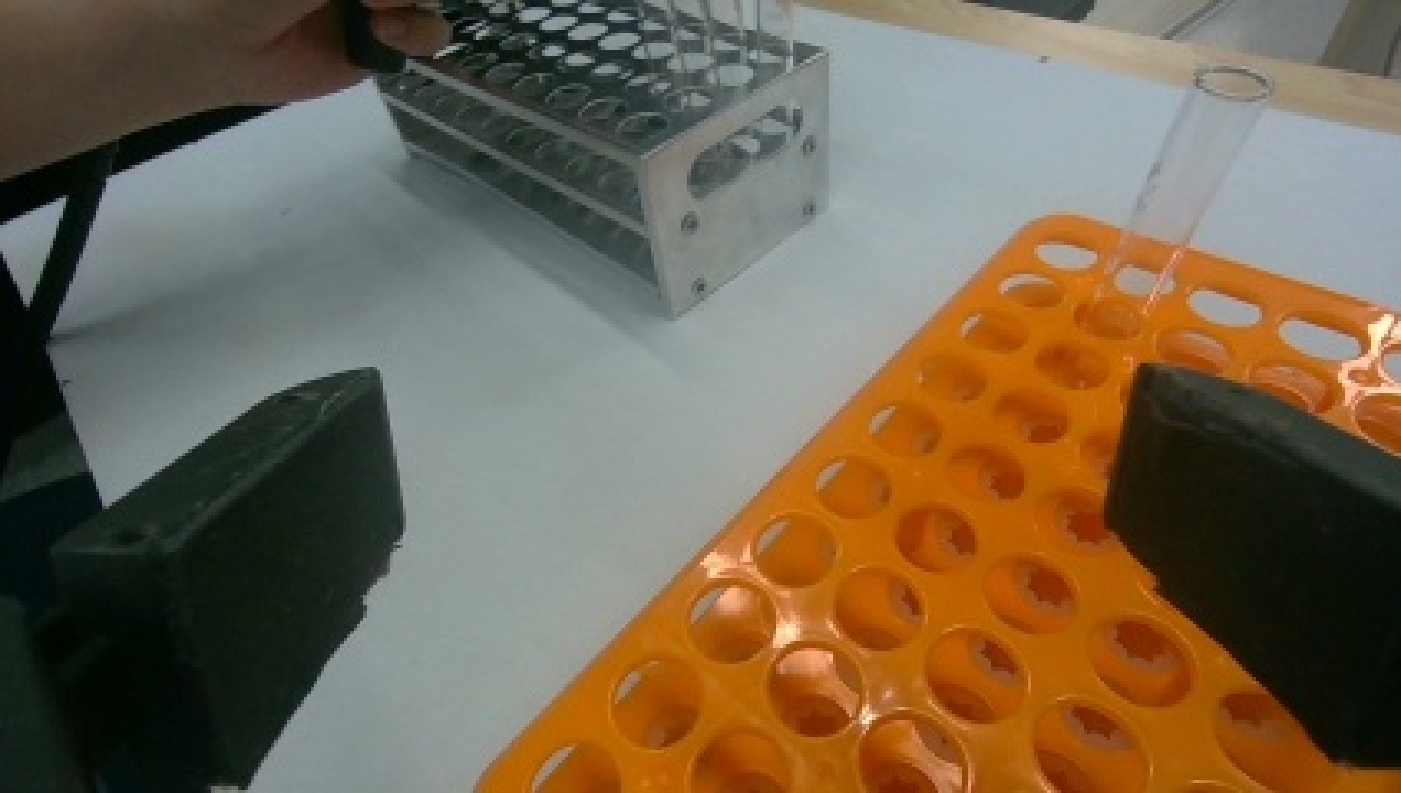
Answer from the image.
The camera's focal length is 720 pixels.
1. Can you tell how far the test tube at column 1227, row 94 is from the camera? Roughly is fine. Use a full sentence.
The estimated depth of the test tube at column 1227, row 94 from the camera is 149 mm.
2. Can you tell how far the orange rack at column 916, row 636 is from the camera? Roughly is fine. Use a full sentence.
The estimated depth of the orange rack at column 916, row 636 from the camera is 147 mm.
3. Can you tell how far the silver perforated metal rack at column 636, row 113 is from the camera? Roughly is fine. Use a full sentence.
The estimated depth of the silver perforated metal rack at column 636, row 113 from the camera is 267 mm.
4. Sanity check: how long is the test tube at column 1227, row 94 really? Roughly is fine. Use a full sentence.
The object referred to as the test tube at column 1227, row 94 is roughly 70 mm long.
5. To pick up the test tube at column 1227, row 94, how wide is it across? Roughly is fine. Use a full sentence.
The real width of the test tube at column 1227, row 94 is roughly 14 mm.
